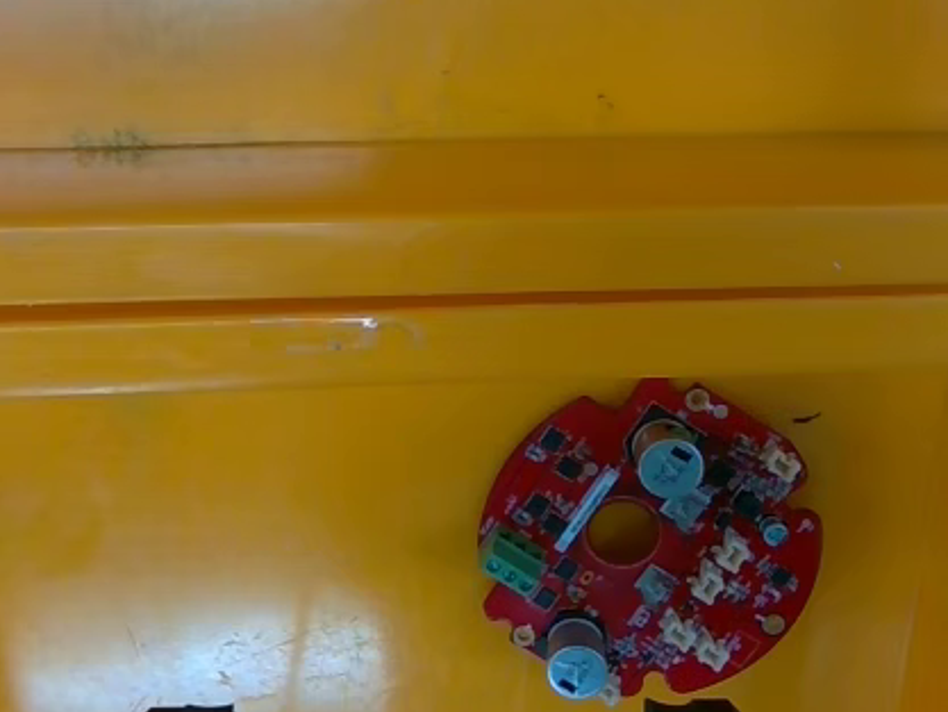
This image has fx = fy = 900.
> Quick one: is the circuit board under 20 cm wide? True or false?
True.
> From where this photo was taken, how far away is the circuit board? [centimetres]
24.0 cm.
